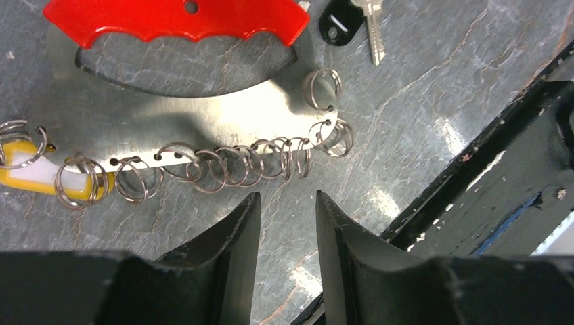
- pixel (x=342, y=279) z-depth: 3.2 inches
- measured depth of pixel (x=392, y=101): 7.4 inches
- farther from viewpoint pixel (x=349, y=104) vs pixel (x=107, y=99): pixel (x=349, y=104)
